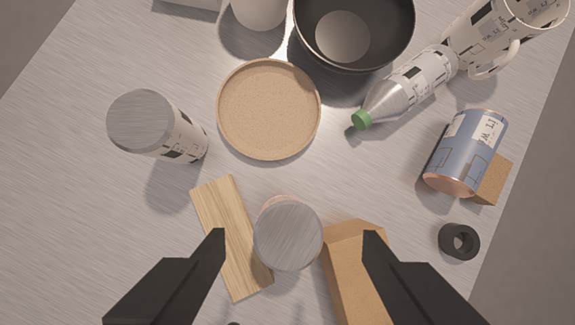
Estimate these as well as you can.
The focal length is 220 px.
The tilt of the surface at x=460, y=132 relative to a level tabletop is 63 deg.
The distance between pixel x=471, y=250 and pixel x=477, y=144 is 162 millimetres.
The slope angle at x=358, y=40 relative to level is 0 deg.
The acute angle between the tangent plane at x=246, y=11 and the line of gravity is 6 deg.
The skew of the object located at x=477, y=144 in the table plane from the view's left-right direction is 58 deg.
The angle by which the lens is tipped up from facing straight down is 7 deg.
